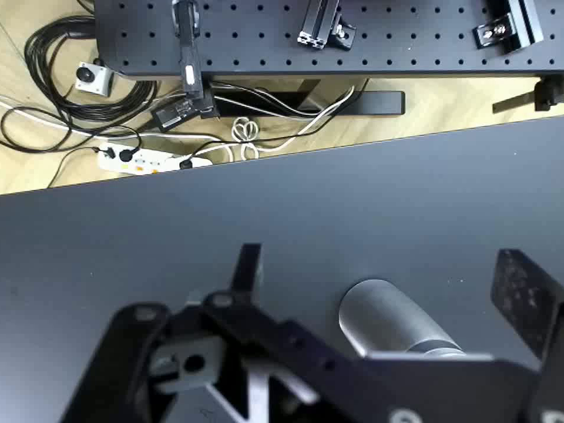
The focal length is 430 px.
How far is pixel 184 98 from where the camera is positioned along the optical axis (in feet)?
4.13

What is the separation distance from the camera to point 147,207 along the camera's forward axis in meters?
0.55

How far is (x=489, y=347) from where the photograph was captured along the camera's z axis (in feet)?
2.01

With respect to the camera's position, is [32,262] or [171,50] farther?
[32,262]

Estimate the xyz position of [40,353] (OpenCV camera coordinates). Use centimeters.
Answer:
(-30.7, 18.1, 56.0)

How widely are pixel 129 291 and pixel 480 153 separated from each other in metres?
0.50

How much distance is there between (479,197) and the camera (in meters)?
0.59

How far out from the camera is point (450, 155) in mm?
575

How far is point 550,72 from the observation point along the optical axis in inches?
20.98

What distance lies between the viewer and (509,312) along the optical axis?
0.15m

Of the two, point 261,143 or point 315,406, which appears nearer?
point 315,406

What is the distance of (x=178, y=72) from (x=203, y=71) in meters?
0.03

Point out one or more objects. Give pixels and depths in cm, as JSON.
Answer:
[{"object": "perforated black bench", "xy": [408, 34], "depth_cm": 50.4}]

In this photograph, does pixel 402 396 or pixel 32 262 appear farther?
pixel 32 262

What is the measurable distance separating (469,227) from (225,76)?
0.38 m

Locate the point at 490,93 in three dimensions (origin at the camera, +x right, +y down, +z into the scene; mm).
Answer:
(657, -371, 1333)

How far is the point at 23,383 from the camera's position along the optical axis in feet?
1.84

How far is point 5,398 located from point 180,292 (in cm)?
25.6
